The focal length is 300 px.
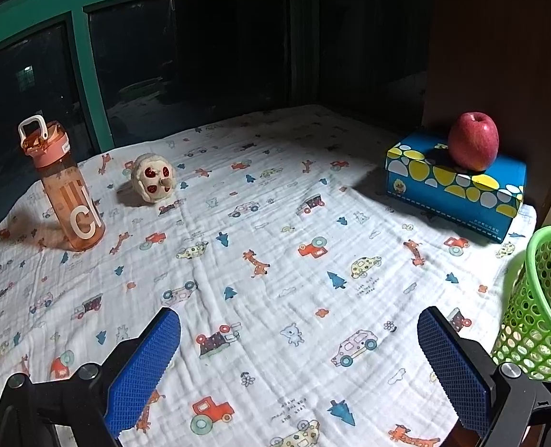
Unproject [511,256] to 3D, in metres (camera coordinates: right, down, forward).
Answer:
(0.334, 0.046, 0.319)

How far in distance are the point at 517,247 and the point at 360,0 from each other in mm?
713

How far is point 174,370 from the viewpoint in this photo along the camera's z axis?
0.875 feet

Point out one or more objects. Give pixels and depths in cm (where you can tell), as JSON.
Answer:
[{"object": "blue tissue box", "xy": [455, 184], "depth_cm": 36.3}, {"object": "patterned cloth", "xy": [249, 275], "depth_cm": 36.8}, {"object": "orange water bottle", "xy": [65, 189]}, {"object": "red apple", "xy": [474, 141], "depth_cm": 32.5}]

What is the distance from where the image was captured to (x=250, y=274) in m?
0.368

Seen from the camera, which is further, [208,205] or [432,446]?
[208,205]

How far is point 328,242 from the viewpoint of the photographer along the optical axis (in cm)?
40.2

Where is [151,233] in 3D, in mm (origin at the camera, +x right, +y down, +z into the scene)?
(-202, 15, 451)

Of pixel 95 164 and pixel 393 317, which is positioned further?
pixel 95 164

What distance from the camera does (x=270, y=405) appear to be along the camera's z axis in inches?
9.23

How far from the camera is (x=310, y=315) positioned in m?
0.312

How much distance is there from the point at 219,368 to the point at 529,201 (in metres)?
0.570

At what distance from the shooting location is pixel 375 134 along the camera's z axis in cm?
69.4

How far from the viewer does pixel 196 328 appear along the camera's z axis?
0.309 meters

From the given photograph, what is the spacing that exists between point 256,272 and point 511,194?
361 mm

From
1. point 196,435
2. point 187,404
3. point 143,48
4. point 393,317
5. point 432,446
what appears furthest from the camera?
point 143,48

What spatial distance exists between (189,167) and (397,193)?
0.427 metres

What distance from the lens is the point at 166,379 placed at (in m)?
0.258
